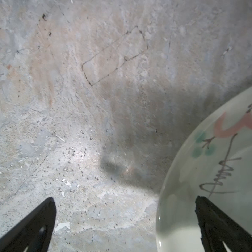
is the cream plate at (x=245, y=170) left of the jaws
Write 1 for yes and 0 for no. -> 0
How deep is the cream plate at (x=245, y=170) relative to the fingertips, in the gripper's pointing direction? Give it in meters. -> Roughly 0.011 meters.
